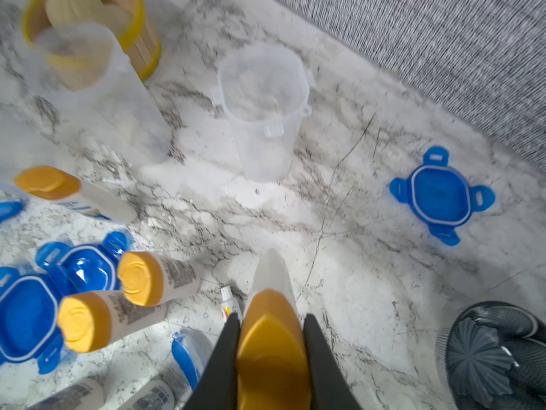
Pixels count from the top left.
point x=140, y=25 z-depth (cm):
31.8
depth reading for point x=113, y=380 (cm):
25.5
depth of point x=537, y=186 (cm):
31.9
